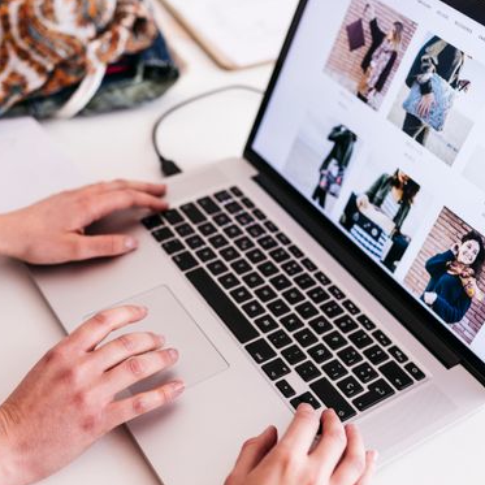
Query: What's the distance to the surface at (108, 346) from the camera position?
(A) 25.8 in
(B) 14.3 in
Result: (A) 25.8 in
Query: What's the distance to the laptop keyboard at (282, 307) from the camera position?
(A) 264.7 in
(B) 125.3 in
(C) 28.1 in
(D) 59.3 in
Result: (C) 28.1 in
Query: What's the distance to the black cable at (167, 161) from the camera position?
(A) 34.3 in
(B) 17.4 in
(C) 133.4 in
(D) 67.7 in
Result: (A) 34.3 in
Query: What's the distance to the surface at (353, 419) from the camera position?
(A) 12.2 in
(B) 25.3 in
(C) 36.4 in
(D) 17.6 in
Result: (B) 25.3 in
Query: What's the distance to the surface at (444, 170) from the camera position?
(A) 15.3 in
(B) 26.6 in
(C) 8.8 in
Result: (B) 26.6 in
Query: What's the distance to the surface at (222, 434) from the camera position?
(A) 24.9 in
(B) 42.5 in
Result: (A) 24.9 in
